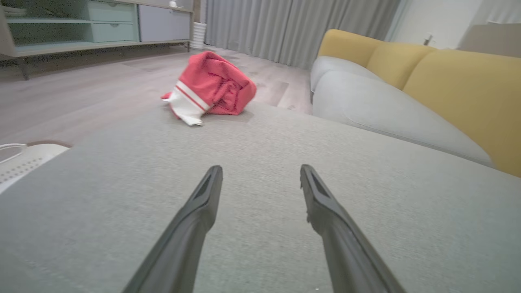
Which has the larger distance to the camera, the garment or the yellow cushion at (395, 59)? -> Seen from the camera, of the garment and the yellow cushion at (395, 59) the further one is the yellow cushion.
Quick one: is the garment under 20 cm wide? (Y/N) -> Y
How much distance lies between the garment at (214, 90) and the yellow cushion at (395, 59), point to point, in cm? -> The yellow cushion at (395, 59) lies at a distance from the garment at (214, 90) of about 200.5 cm.
